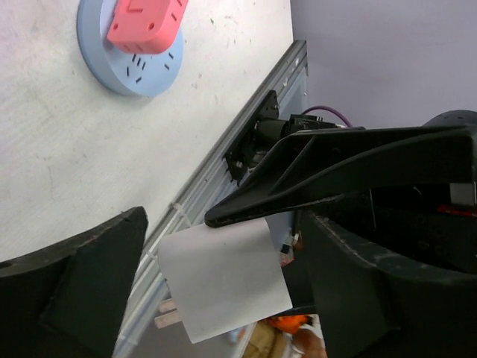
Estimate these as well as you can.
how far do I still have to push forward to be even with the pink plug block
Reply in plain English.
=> The forward distance from the fingertips along the gripper's axis to the pink plug block is 13.8 cm.
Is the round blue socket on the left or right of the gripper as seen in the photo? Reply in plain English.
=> To bring the tool in line with the round blue socket, nudge it left.
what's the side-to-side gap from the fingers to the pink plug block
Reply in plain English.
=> I need to move sideways to line up with the pink plug block, and the move is 5.9 cm left.
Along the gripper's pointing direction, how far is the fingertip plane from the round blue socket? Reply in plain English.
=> The axial distance from the jaws to the round blue socket is 16.4 cm.
